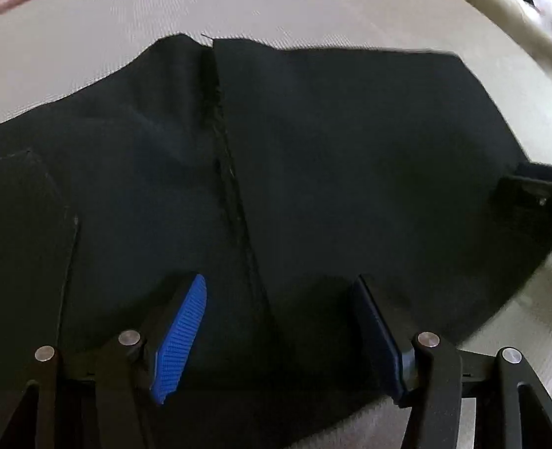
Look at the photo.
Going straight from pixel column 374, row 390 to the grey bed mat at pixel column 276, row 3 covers 328 mm.
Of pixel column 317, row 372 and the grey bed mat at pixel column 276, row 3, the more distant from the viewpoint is the grey bed mat at pixel column 276, row 3.
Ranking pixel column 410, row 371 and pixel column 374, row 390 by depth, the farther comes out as pixel column 374, row 390.
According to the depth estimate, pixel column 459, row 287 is 140 mm from the camera.
